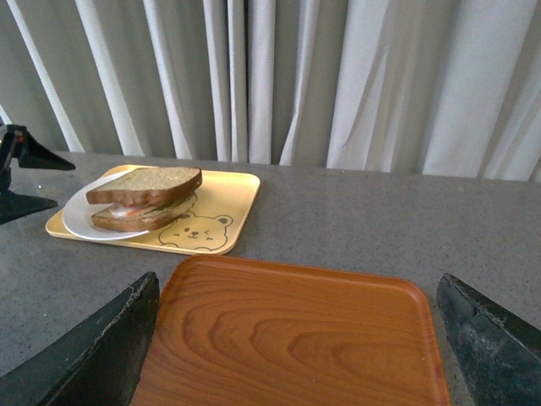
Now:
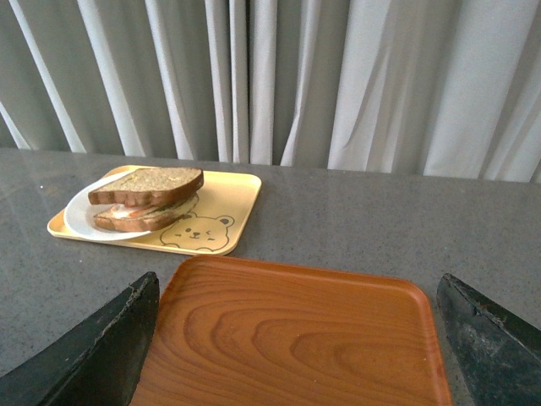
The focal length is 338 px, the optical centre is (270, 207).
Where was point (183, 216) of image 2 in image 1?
[181, 216]
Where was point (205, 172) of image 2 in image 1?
[204, 171]
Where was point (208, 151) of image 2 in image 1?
[207, 151]
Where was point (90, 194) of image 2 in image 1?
[88, 193]
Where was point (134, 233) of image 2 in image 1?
[133, 233]
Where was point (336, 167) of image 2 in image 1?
[334, 167]
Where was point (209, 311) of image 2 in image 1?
[207, 311]
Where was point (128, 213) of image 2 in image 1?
[126, 213]
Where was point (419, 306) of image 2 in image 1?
[418, 305]
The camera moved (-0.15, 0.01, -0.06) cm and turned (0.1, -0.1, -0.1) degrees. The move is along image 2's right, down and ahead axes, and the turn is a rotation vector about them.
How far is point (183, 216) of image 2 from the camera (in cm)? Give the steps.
In image 1: (181, 216)
Lens distortion: small
Corrected for the turn = (181, 216) rotated by (-0.1, 0.1, 0.1) degrees = (182, 216)
Disparity in x = 182 − 183 = -1 px, too small to triangulate
Depth by eye ≈ 55.0 cm
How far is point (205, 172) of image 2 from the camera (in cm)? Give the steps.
In image 1: (204, 171)
Lens distortion: small
Corrected for the turn = (204, 171) rotated by (-0.1, 0.1, 0.1) degrees = (205, 171)
Disparity in y = 171 − 172 = -1 px, too small to triangulate
Depth by eye ≈ 66.0 cm
